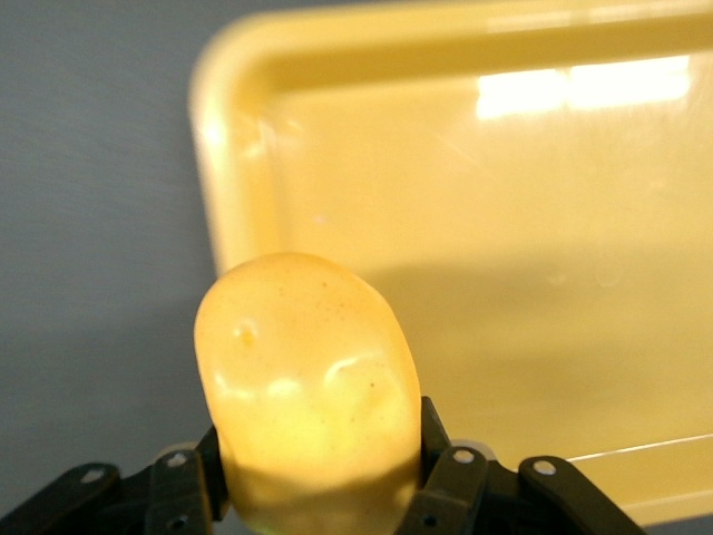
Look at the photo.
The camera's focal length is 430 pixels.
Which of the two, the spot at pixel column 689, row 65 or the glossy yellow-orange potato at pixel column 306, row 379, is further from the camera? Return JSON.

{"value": "spot at pixel column 689, row 65"}

